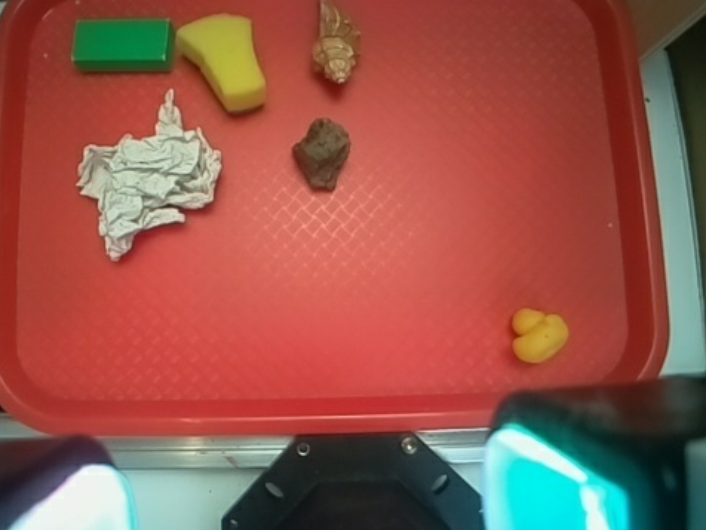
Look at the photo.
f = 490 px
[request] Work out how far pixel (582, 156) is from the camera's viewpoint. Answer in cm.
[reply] 32.2 centimeters
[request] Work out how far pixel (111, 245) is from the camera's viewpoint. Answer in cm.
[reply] 27.9 centimeters
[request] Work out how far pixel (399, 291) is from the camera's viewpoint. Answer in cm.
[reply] 29.9 centimeters
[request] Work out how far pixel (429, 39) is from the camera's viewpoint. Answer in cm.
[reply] 32.4 centimeters
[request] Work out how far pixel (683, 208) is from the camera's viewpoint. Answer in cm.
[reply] 32.9 centimeters
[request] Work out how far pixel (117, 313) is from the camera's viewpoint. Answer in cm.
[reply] 28.2 centimeters
